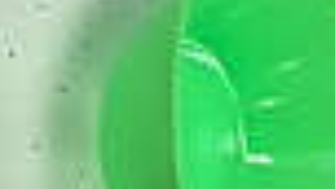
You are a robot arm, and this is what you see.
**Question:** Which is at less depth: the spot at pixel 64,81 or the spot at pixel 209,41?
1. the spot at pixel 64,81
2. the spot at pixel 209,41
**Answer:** 1.

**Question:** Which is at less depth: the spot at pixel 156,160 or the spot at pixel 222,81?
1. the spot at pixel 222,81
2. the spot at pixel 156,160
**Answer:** 2.

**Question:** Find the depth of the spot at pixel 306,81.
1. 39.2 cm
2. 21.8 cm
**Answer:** 2.

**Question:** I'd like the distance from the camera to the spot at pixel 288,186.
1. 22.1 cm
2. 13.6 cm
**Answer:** 1.

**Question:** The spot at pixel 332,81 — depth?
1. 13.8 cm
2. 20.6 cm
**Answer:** 2.

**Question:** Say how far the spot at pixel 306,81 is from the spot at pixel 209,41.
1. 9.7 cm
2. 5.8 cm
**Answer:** 2.

